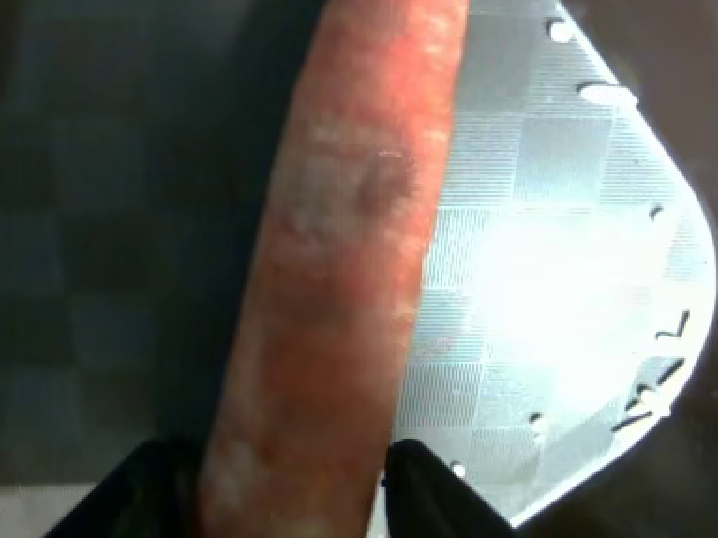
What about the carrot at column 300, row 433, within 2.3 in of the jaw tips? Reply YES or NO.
YES

